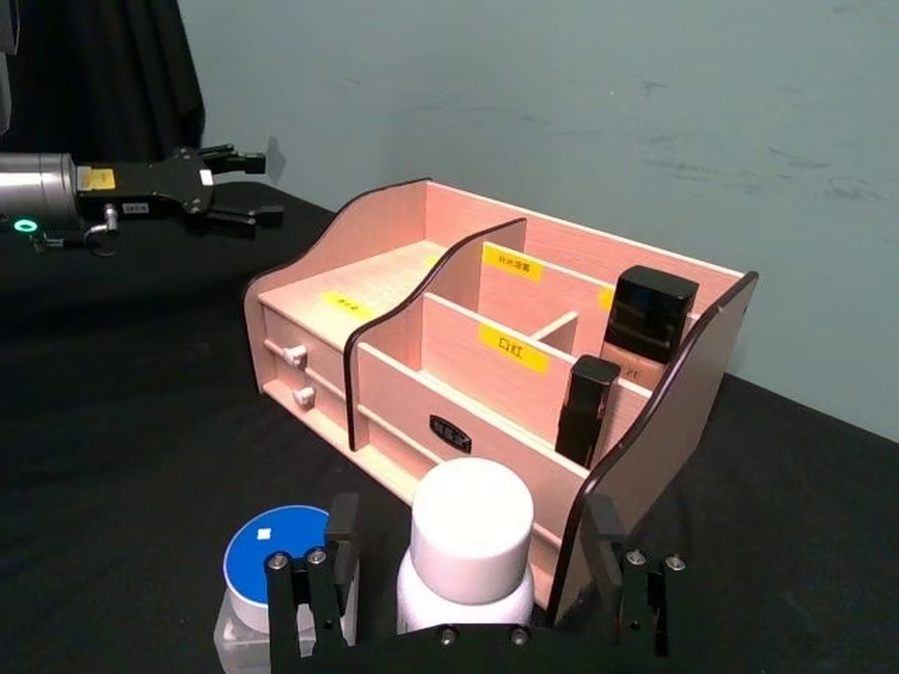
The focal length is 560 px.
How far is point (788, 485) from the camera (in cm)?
36.6
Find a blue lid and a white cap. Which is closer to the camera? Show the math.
Blue lid: pixel (291, 530), depth ≈ 25.5 cm
White cap: pixel (472, 506), depth ≈ 15.6 cm
Comparison: 15.6 < 25.5
Closer to the camera: white cap
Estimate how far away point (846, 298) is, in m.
0.413
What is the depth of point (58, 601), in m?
0.278
